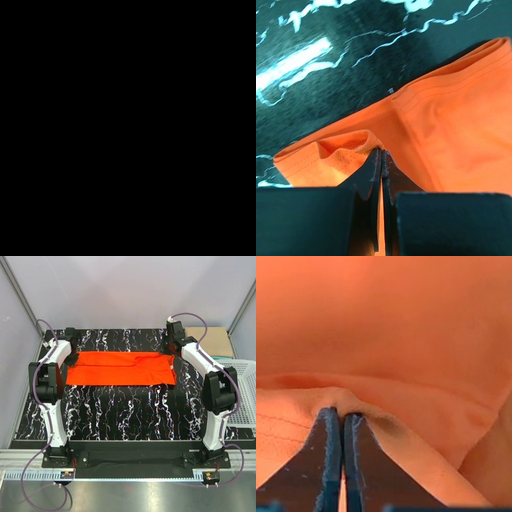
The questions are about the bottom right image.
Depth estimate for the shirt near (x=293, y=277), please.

0.260 meters.

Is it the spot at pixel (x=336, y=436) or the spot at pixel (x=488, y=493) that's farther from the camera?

The spot at pixel (x=488, y=493).

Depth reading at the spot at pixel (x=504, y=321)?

0.242 meters.

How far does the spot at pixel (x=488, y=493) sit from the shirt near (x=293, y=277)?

0.151 meters.

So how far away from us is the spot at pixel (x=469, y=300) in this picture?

0.245 meters.

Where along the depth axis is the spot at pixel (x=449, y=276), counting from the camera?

0.245 meters.

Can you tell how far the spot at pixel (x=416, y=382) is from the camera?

0.254 meters.

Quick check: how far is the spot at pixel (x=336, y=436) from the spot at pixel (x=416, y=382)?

0.139 meters.

